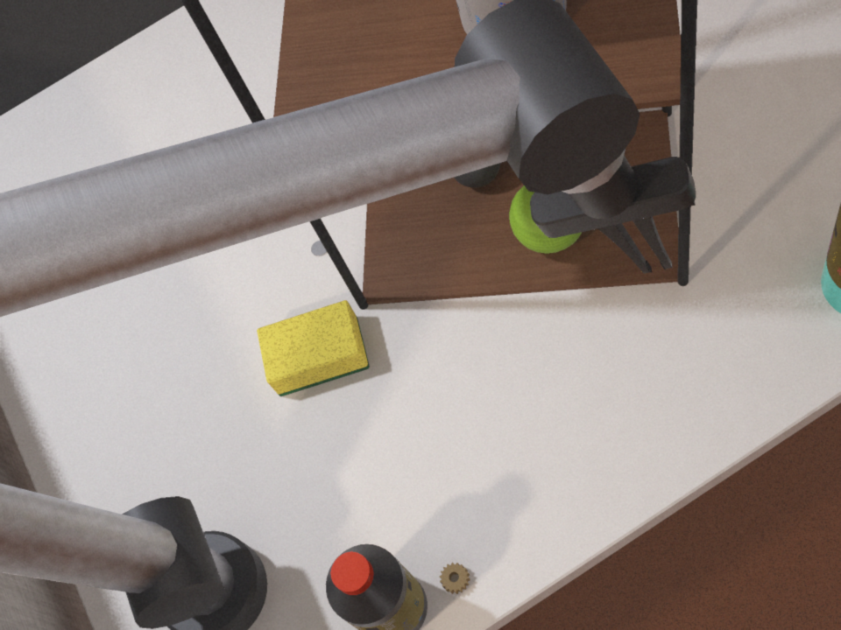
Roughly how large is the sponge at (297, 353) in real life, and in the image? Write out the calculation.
Physical size ≈ 9.7 cm
Edge pixels: (263, 364), (360, 333)
Size in pixels = √((360 − 263)² + (364 − 333)²) = 102 px
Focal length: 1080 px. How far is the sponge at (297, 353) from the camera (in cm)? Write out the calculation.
Depth = focal length × physical size / size in pixels = 1080 × 9.7 / 102 = 102.7 cm
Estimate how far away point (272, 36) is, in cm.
125.4
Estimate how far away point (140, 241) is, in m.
0.50
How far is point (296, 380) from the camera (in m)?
1.02
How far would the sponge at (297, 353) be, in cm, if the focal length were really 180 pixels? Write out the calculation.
Depth = focal length × physical size / size in pixels = 180 × 9.7 / 102 = 17.1 cm
